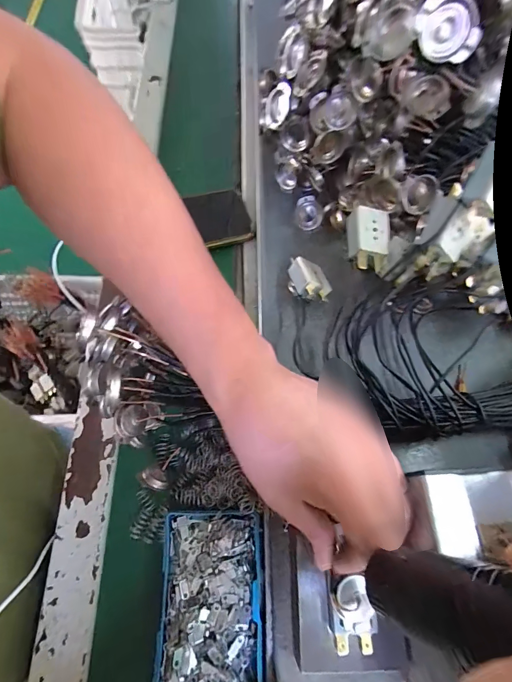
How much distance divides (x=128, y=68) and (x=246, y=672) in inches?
41.89

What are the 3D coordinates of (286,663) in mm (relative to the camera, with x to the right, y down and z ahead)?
(20, 210, 216)

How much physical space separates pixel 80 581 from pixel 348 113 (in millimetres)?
443

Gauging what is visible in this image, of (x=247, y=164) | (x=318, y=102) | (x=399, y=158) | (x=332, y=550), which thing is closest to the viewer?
(x=332, y=550)

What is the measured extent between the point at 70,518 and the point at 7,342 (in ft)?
2.059

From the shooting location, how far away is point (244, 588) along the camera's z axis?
244 mm

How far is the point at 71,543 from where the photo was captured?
26.5 centimetres

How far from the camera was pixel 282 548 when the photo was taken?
25.7 centimetres

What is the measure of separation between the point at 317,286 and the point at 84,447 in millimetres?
247

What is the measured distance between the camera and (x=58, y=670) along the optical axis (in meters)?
0.232

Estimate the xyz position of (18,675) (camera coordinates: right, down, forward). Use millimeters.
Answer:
(-167, 236, 235)

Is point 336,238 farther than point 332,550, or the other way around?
point 336,238

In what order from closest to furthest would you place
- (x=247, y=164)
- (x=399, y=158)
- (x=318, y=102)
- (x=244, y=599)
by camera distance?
(x=244, y=599)
(x=399, y=158)
(x=318, y=102)
(x=247, y=164)

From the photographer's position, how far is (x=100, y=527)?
0.888 ft

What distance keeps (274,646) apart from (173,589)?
79 mm

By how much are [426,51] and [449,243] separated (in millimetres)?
118

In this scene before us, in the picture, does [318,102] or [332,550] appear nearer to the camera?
[332,550]

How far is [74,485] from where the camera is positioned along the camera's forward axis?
0.284m

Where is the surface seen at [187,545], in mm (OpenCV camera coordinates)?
(-52, 154, 254)

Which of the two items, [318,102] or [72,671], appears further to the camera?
[318,102]

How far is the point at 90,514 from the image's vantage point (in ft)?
0.896

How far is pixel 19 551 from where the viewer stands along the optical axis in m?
0.263

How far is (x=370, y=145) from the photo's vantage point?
0.343 m
